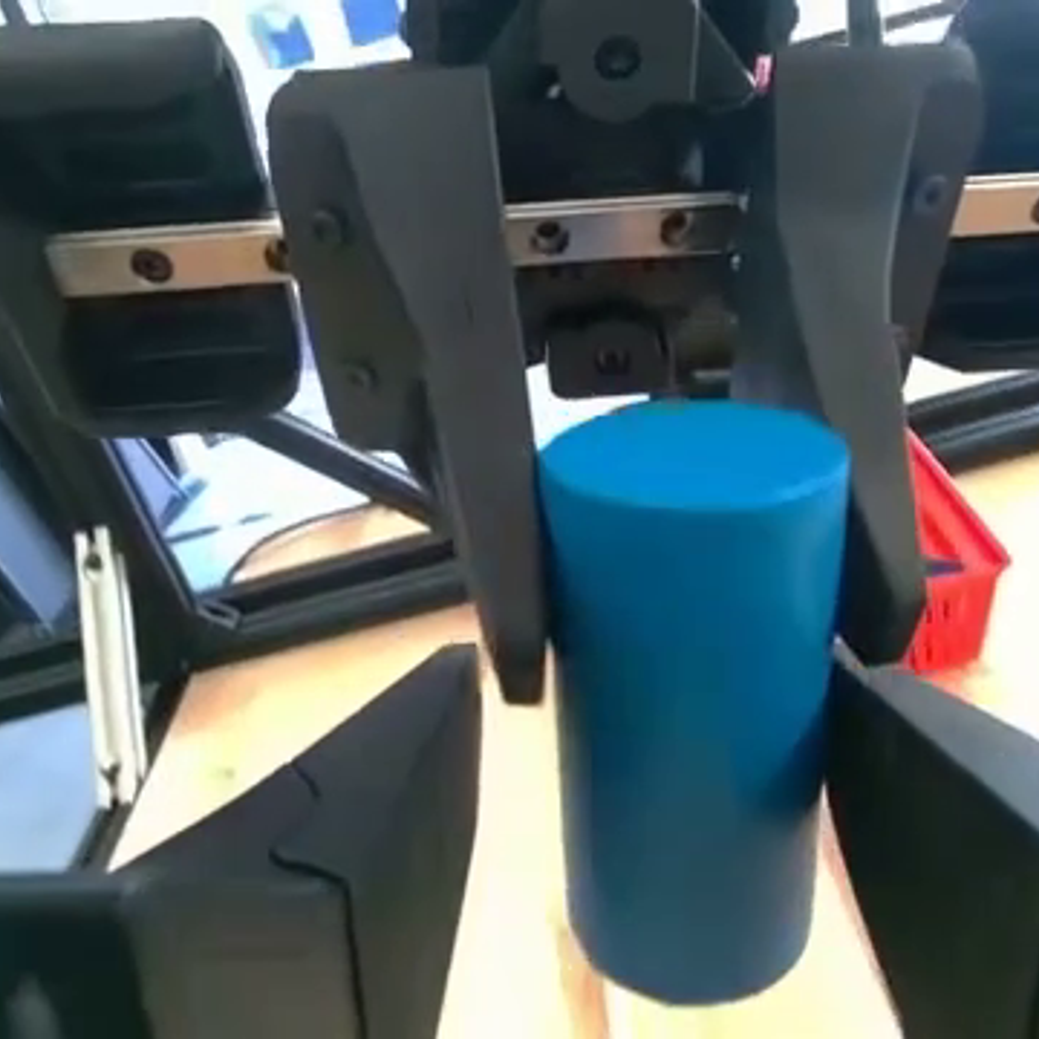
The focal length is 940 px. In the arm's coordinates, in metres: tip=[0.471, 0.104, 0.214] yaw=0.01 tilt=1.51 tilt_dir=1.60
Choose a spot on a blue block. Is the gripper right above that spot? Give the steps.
Blue block: pixel (691, 489)
Where the gripper would land: (654, 681)
Offset right in the image: about 0.008 m
Offset up in the image: about -0.013 m (as if seen from straight overhead; perspective puts the point's pixel above the landing spot)
Image right, in the arm's axes = (cos(yaw), sin(yaw)) = (cos(0.01), sin(0.01)) = (1.000, 0.010)
Image up, in the arm's axes = (-sin(yaw), cos(yaw)) = (-0.010, 1.000)
Move = offset right * image right + offset up * image up = 0.008 * (1.000, 0.010) + (-0.013) * (-0.010, 1.000) = (0.008, -0.013) m
Goal = tip + move = (0.471, 0.104) + (0.008, -0.013) = (0.479, 0.091) m
Length of the move = sqrt(0.008^2 + (-0.013)^2) = 0.015 m
Lined up (within 0.02 m)? 0.015 < 0.02, so yes
